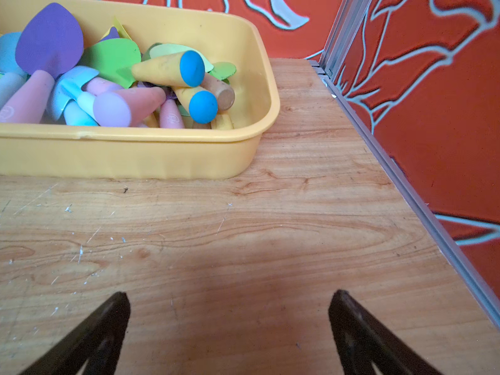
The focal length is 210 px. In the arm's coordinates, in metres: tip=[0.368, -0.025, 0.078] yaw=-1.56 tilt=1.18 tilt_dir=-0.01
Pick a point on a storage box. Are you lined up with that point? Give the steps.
Storage box: at (31, 147)
Where the gripper would land, going straight down: (224, 327)
Gap right in the image ~ -0.145 m
Gap up in the image ~ 0.092 m
Image right, in the arm's axes = (cos(yaw), sin(yaw)) = (cos(-1.56), sin(-1.56)) = (0.011, -1.000)
Image up, in the arm's axes = (-sin(yaw), cos(yaw)) = (1.000, 0.011)
Move = gap right * image right + gap up * image up = -0.145 * (0.011, -1.000) + 0.092 * (1.000, 0.011) = (0.090, 0.146) m
New position = tip + move = (0.368, -0.025) + (0.090, 0.146) = (0.458, 0.121) m
Distance to move = sqrt(0.090**2 + 0.146**2) = 0.172 m
Lined up (within 0.02 m)? 0.172 >= 0.02, so no
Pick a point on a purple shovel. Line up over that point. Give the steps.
Purple shovel: at (49, 48)
Where the gripper would land, going straight down: (224, 327)
Gap right in the image ~ -0.209 m
Gap up in the image ~ 0.238 m
Image right, in the arm's axes = (cos(yaw), sin(yaw)) = (cos(-1.56), sin(-1.56)) = (0.011, -1.000)
Image up, in the arm's axes = (-sin(yaw), cos(yaw)) = (1.000, 0.011)
Move = gap right * image right + gap up * image up = -0.209 * (0.011, -1.000) + 0.238 * (1.000, 0.011) = (0.236, 0.212) m
New position = tip + move = (0.368, -0.025) + (0.236, 0.212) = (0.604, 0.187) m
Distance to move = sqrt(0.236**2 + 0.212**2) = 0.317 m
Lined up to begin with (within 0.02 m)? 0.317 >= 0.02, so no
